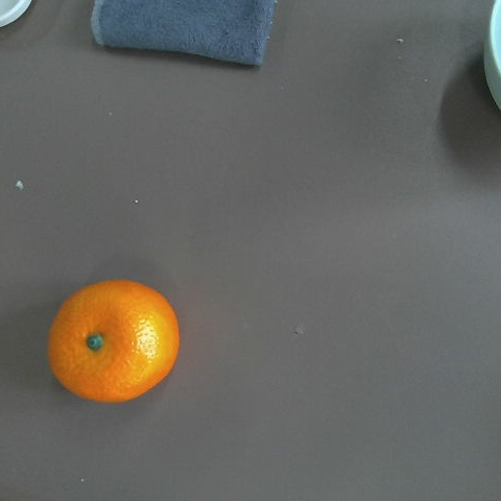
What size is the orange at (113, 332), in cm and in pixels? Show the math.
Actual span ≈ 6.8 cm
Edge pixels: (113, 280), (113, 401)
Apparent span = 401 - 280 = 121 px
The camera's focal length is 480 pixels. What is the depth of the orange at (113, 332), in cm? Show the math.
Depth = focal length × actual span / apparent span = 480 × 6.8 / 121 = 27.0 cm
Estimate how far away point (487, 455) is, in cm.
30.1
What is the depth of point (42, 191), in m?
0.335
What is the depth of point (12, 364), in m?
0.315
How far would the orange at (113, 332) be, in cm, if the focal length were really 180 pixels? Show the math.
Depth = focal length × actual span / apparent span = 180 × 6.8 / 121 = 10.1 cm
